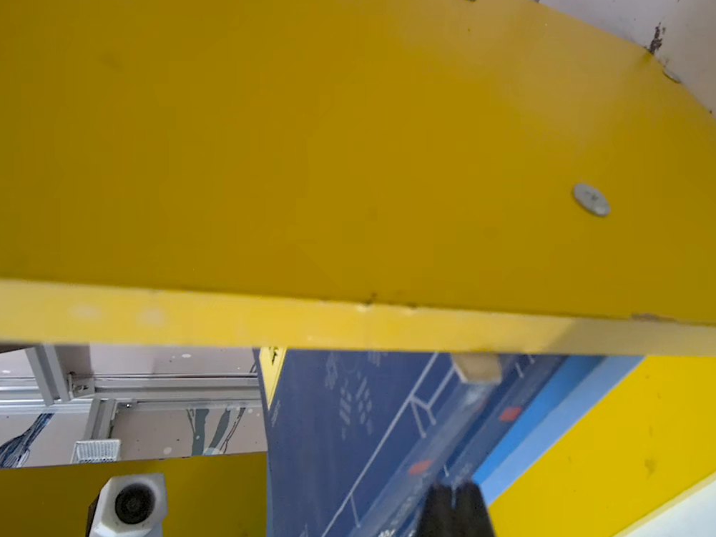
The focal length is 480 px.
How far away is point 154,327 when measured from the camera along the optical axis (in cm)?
7.2

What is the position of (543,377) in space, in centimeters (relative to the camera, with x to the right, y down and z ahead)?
(4.6, 2.5, 11.5)

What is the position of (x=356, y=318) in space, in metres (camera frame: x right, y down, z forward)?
(0.001, 0.007, 0.077)

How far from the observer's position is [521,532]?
1.093 feet

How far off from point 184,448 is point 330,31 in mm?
867

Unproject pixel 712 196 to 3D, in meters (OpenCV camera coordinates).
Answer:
(0.121, -0.023, 0.144)

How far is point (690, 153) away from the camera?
16.4cm

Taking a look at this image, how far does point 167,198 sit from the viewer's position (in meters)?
0.079

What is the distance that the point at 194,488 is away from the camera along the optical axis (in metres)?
0.537

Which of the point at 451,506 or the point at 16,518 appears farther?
the point at 16,518

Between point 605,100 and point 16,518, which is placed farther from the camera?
point 16,518

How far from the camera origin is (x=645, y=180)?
0.134m

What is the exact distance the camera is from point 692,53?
8.98 inches

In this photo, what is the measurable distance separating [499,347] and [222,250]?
0.050 metres

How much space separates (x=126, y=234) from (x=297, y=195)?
0.026m

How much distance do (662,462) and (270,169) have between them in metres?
0.240

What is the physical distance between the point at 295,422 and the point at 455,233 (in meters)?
0.144

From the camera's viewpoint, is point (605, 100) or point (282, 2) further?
point (605, 100)

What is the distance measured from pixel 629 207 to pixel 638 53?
17.5 cm

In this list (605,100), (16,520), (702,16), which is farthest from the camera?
(16,520)

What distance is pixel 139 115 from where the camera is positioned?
0.291ft

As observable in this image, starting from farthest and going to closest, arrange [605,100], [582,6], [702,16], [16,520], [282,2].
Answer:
[16,520]
[582,6]
[702,16]
[605,100]
[282,2]

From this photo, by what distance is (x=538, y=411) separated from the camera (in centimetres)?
12.1
